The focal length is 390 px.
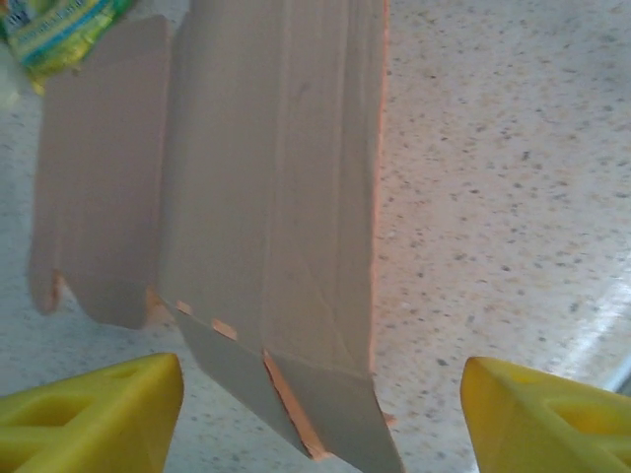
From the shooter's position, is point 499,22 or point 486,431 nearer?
point 486,431

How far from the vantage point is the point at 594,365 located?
0.628ft

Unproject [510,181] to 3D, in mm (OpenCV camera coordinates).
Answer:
(109, -30, 214)

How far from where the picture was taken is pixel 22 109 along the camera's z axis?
31.4 cm

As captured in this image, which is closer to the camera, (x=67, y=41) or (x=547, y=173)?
(x=547, y=173)

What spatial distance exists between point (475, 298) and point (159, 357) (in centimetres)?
17.4

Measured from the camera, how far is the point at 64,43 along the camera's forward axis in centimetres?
29.2

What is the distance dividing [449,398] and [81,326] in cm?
24.7

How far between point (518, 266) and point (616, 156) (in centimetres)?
7.8

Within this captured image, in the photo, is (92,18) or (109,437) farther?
(92,18)

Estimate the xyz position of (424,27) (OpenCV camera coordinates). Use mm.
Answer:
(68, -131, 239)

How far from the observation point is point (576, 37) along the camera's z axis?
0.709 feet

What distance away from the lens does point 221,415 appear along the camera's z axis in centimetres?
23.5

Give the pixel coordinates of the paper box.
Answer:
(276, 197)

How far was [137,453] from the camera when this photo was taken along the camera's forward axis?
73mm

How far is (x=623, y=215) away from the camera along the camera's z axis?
0.198 m

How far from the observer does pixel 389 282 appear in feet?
0.728

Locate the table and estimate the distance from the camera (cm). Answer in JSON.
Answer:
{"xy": [493, 197], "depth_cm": 21.5}

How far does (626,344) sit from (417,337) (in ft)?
0.332
